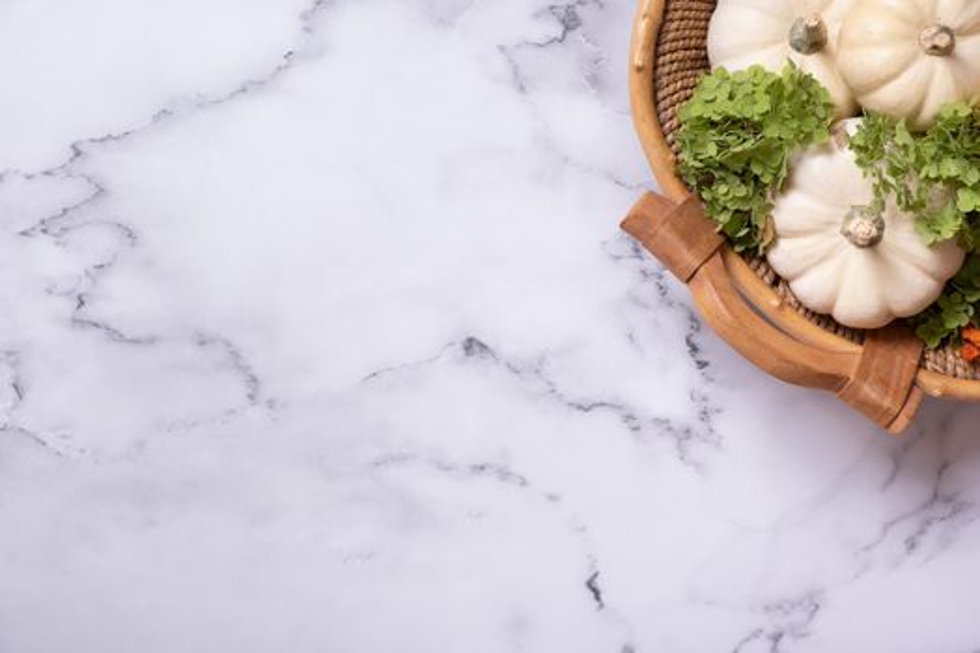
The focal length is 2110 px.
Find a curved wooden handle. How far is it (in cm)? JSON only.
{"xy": [760, 336], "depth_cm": 87.3}
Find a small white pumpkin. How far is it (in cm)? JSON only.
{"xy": [854, 245], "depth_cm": 89.2}
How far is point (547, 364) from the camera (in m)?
0.992
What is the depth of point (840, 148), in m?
0.895
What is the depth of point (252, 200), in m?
0.966
